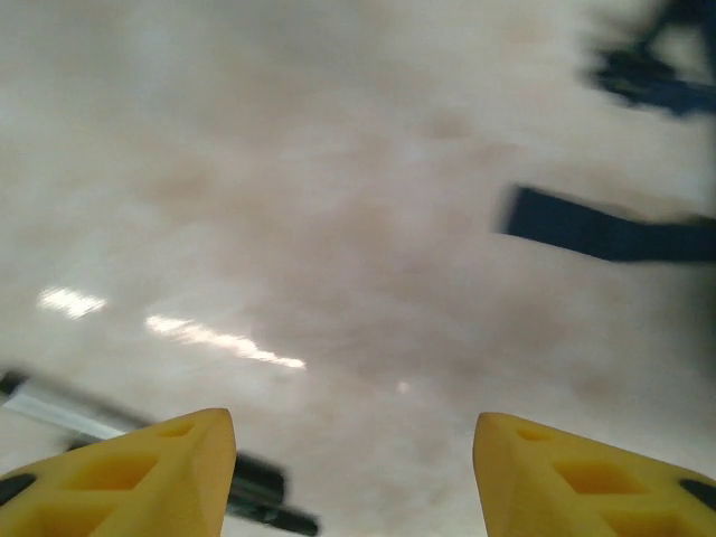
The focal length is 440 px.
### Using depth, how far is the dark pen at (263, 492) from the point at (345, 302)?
approximately 11.1 cm

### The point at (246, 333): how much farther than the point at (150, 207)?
approximately 2.9 cm

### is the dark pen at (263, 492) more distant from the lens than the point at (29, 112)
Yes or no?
yes

